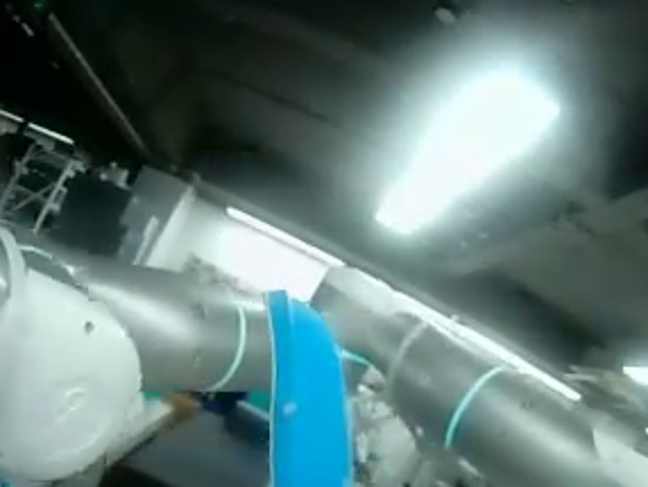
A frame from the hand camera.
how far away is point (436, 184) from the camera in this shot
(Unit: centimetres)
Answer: 289.8 centimetres
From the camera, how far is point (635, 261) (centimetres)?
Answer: 317.0 centimetres
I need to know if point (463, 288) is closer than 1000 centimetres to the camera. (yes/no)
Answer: Yes
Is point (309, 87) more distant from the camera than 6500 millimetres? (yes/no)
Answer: No
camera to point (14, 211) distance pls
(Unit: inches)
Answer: 160.4 inches
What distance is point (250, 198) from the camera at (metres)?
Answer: 5.482 metres
